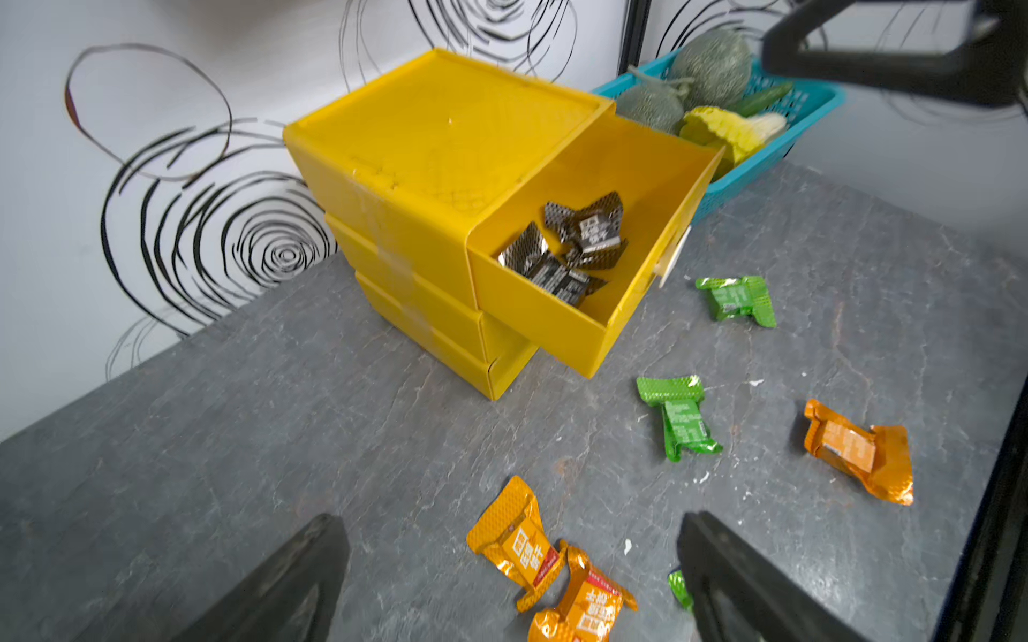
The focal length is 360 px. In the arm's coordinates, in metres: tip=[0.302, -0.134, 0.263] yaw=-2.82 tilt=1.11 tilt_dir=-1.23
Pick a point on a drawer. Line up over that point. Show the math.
Drawer: at (633, 161)
Where the gripper would land: (523, 583)
Gap right in the picture ≈ 0.106 m
Gap up in the picture ≈ 0.277 m
Picture right, in the arm's axes = (cos(yaw), sin(yaw)) = (cos(-2.82), sin(-2.82)) = (-0.949, -0.316)
Picture up, in the arm's axes = (-sin(yaw), cos(yaw)) = (0.316, -0.949)
Move = gap right * picture right + gap up * picture up = 0.106 * (-0.949, -0.316) + 0.277 * (0.316, -0.949) = (-0.013, -0.296) m
Target = tip + move = (0.302, -0.134) + (-0.013, -0.296) = (0.289, -0.430) m
Length of the move = sqrt((-0.013)^2 + (-0.296)^2) = 0.296 m
Lined up already (within 0.02 m)? 0.296 >= 0.02, so no
